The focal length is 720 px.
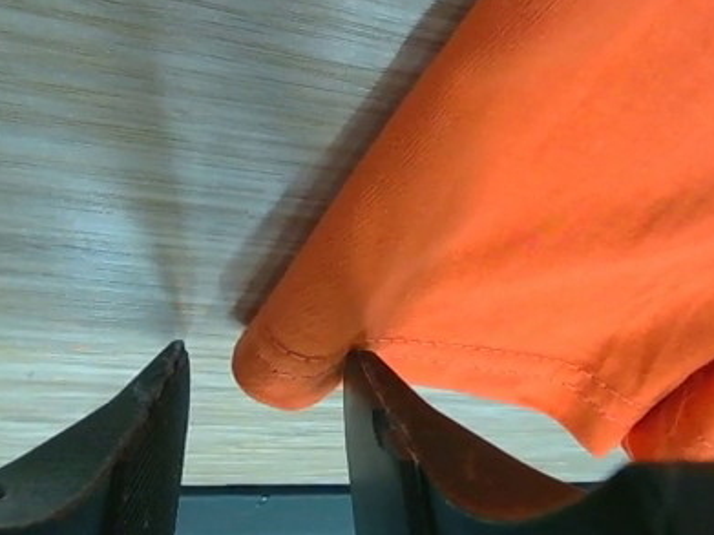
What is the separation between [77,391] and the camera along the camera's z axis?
0.16 metres

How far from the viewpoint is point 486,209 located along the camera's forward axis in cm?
12.7

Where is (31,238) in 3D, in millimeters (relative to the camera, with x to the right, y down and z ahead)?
(-56, -5, 118)

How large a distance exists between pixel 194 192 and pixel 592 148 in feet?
0.21

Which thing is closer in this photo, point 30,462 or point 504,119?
point 30,462

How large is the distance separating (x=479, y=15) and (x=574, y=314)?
0.271 feet

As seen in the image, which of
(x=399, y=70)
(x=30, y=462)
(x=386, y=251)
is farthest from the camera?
(x=386, y=251)

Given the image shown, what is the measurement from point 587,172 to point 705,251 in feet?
0.12

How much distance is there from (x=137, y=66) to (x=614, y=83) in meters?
0.07

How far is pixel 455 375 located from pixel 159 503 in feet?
0.27

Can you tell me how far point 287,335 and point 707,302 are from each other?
0.307ft

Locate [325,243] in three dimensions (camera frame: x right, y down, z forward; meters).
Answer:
(-0.006, -0.004, 0.124)

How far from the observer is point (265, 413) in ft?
0.61

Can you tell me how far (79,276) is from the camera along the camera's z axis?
0.13 meters

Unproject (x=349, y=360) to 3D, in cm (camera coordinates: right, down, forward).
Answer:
(-0.2, 1.8, 14.1)

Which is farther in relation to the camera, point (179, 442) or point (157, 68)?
point (179, 442)

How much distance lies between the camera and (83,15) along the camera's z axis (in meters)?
0.09

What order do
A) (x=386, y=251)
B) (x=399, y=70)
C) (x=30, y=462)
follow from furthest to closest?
(x=386, y=251) → (x=399, y=70) → (x=30, y=462)

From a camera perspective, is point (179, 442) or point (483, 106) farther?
point (179, 442)

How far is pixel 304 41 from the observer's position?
0.319 ft

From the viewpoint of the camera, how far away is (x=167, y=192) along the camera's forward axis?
115 millimetres

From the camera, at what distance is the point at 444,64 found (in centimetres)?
10.2

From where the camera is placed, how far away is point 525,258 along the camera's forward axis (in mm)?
139
